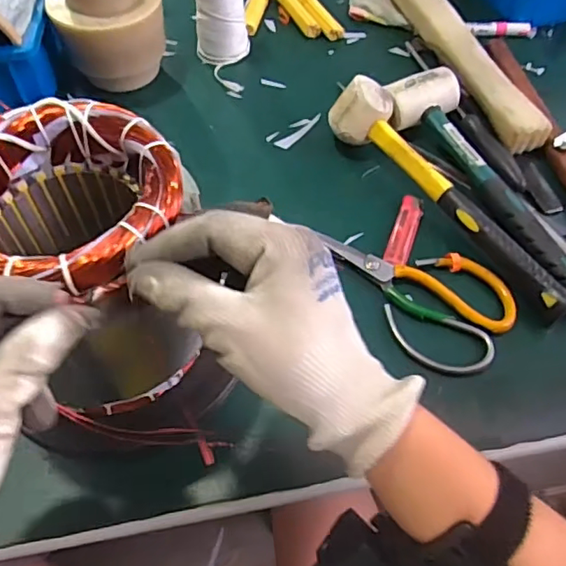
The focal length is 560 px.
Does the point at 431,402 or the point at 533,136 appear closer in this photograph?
the point at 431,402

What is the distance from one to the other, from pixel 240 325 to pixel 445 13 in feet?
1.725

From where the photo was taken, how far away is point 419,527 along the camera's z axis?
26.4 cm

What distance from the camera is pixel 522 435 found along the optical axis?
1.291 ft

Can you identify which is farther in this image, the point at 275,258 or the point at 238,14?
the point at 238,14

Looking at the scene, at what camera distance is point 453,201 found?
1.565ft

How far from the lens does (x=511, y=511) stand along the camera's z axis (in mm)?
260

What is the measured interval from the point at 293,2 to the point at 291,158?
9.99 inches

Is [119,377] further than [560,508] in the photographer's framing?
No

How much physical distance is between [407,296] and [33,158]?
0.958ft

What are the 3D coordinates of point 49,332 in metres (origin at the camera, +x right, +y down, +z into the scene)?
(-0.102, 0.022, 0.248)

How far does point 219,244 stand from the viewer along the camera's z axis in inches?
9.96

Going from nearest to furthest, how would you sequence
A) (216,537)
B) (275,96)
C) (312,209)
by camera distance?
1. (312,209)
2. (275,96)
3. (216,537)

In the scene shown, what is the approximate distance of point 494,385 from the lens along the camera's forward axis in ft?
1.371

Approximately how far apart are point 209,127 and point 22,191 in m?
0.273

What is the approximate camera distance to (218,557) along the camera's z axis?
1066 millimetres

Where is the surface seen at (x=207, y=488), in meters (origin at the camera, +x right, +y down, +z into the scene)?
(-0.050, 0.137, 0.383)

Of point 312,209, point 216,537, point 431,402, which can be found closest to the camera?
point 431,402

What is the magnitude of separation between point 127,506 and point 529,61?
0.622 m

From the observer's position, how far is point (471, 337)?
432mm

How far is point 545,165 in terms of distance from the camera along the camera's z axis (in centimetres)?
53.3

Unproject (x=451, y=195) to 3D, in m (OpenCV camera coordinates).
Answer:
(0.147, -0.077, 0.480)

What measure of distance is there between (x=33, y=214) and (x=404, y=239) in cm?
29.2
